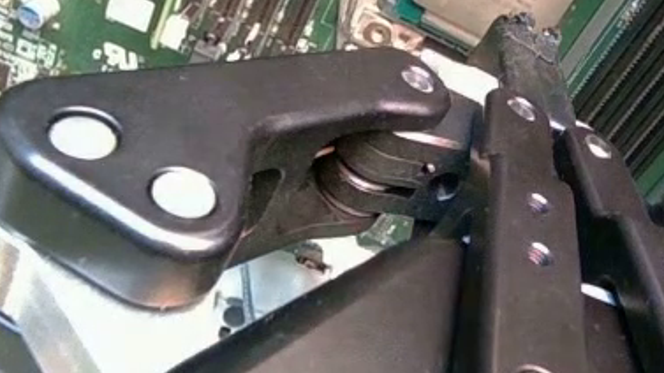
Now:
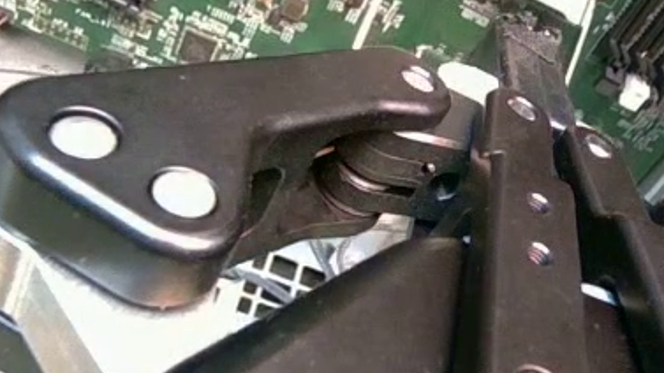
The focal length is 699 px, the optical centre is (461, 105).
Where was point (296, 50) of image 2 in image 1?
hidden
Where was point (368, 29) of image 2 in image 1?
hidden
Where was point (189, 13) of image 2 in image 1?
hidden
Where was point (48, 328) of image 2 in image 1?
on the gripper
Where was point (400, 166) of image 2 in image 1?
moved
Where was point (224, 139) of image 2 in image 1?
on the gripper
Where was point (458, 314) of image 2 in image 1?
on the gripper
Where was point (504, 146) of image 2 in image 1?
on the gripper
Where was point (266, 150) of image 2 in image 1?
on the gripper
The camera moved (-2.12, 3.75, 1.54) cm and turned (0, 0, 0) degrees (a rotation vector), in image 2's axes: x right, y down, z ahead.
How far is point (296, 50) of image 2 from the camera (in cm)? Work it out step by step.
Match in image 1: hidden, so can't triangulate
Depth: about 23.3 cm
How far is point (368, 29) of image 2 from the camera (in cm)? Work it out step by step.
Match in image 1: hidden, so can't triangulate
Depth: about 22.9 cm
